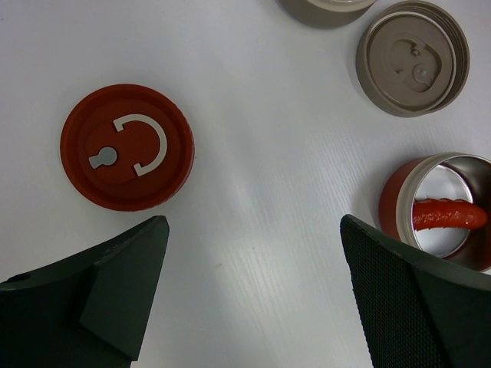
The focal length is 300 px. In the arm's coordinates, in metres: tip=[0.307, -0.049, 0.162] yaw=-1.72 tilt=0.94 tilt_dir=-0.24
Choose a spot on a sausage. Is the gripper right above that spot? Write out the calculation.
Sausage: pixel (449, 216)
Where the gripper would land: (236, 213)
Offset right in the picture ≈ 0.201 m
Offset up in the picture ≈ -0.004 m
Picture right, in the arm's axes = (cos(yaw), sin(yaw)) = (cos(-1.72), sin(-1.72)) = (-0.149, -0.989)
Picture up, in the arm's axes = (-sin(yaw), cos(yaw)) = (0.989, -0.149)
Move = offset right × picture right + offset up × picture up = 0.201 × (-0.149, -0.989) + (-0.004) × (0.989, -0.149) = (-0.034, -0.198) m
New position = tip + move = (0.307, -0.049) + (-0.034, -0.198) = (0.273, -0.247) m
Distance to move = √((-0.034)² + (-0.198)²) = 0.201 m
Lined up (within 0.02 m)? 0.201 ≥ 0.02, so no
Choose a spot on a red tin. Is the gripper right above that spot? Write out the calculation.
Red tin: pixel (391, 203)
Where the gripper would land: (236, 213)
Offset right in the picture ≈ 0.146 m
Offset up in the picture ≈ 0.009 m
Picture right, in the arm's axes = (cos(yaw), sin(yaw)) = (cos(-1.72), sin(-1.72)) = (-0.149, -0.989)
Picture up, in the arm's axes = (-sin(yaw), cos(yaw)) = (0.989, -0.149)
Move = offset right × picture right + offset up × picture up = 0.146 × (-0.149, -0.989) + 0.009 × (0.989, -0.149) = (-0.013, -0.146) m
New position = tip + move = (0.307, -0.049) + (-0.013, -0.146) = (0.294, -0.195) m
Distance to move = √((-0.013)² + (-0.146)²) = 0.147 m
Lined up (within 0.02 m)? 0.147 ≥ 0.02, so no
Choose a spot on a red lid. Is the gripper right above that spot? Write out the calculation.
Red lid: pixel (126, 146)
Where the gripper would land: (236, 213)
Offset right in the picture ≈ -0.098 m
Offset up in the picture ≈ 0.061 m
Picture right, in the arm's axes = (cos(yaw), sin(yaw)) = (cos(-1.72), sin(-1.72)) = (-0.149, -0.989)
Picture up, in the arm's axes = (-sin(yaw), cos(yaw)) = (0.989, -0.149)
Move = offset right × picture right + offset up × picture up = -0.098 × (-0.149, -0.989) + 0.061 × (0.989, -0.149) = (0.075, 0.088) m
New position = tip + move = (0.307, -0.049) + (0.075, 0.088) = (0.382, 0.039) m
Distance to move = √(0.075² + 0.088²) = 0.116 m
Lined up (within 0.02 m)? 0.116 ≥ 0.02, so no
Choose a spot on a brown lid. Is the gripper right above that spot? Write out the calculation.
Brown lid: pixel (412, 57)
Where the gripper would land: (236, 213)
Offset right in the picture ≈ 0.187 m
Offset up in the picture ≈ 0.162 m
Picture right, in the arm's axes = (cos(yaw), sin(yaw)) = (cos(-1.72), sin(-1.72)) = (-0.149, -0.989)
Picture up, in the arm's axes = (-sin(yaw), cos(yaw)) = (0.989, -0.149)
Move = offset right × picture right + offset up × picture up = 0.187 × (-0.149, -0.989) + 0.162 × (0.989, -0.149) = (0.132, -0.209) m
New position = tip + move = (0.307, -0.049) + (0.132, -0.209) = (0.439, -0.258) m
Distance to move = √(0.132² + (-0.209)²) = 0.247 m
Lined up (within 0.02 m)? 0.247 ≥ 0.02, so no
